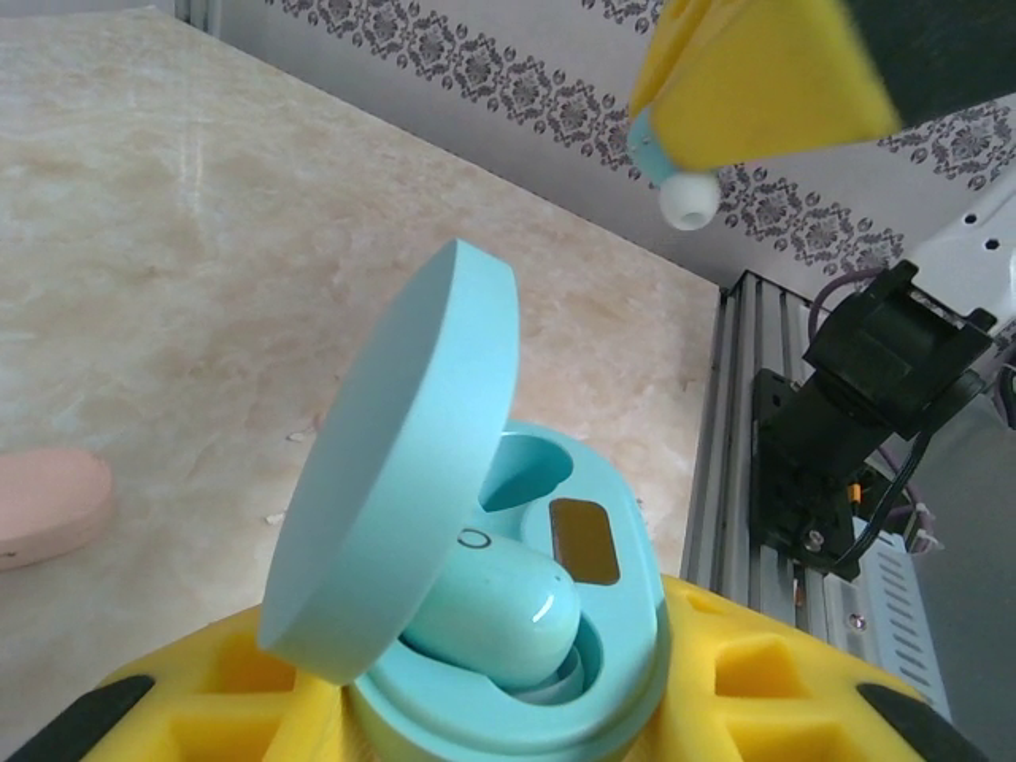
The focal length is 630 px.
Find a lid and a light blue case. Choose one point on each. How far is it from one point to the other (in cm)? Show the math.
Lid: pixel (399, 477), depth ≈ 4.9 cm
Light blue case: pixel (627, 667), depth ≈ 6.6 cm
Offset in the image plane ≈ 3.1 cm
Depth offset = 6.6 - 4.9 = 1.7 cm
Distance = √(offset in the image plane² + depth offset²) = √(3.1² + 1.7²) = 3.5 cm
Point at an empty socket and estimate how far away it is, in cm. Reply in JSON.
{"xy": [523, 470], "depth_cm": 10.6}
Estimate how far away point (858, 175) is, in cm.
62.2
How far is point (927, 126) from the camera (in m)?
0.58
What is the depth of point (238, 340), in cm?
36.2
